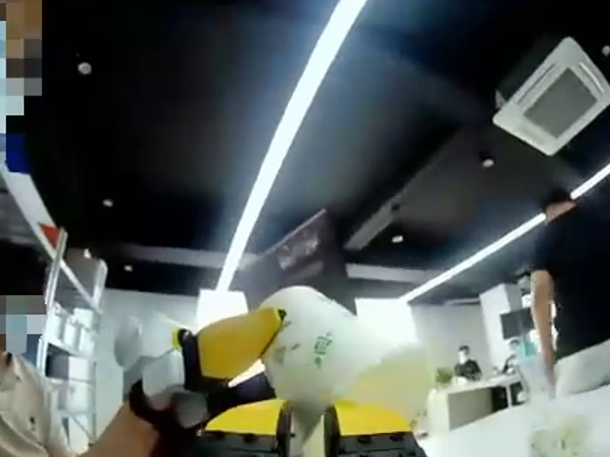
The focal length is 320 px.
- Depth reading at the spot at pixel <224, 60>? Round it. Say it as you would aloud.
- Two hundred six centimetres.
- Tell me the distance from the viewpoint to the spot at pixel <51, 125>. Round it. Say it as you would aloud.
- Two hundred eleven centimetres.
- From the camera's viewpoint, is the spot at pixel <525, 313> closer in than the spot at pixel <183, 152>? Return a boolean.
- False
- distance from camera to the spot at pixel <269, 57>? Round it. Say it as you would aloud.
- Two hundred ten centimetres.
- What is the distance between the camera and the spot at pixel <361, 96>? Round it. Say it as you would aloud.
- Two hundred fifty-three centimetres.
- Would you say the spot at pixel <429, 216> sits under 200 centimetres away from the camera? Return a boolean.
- False
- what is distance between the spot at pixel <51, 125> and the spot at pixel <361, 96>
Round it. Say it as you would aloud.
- Two hundred eighty-two centimetres.
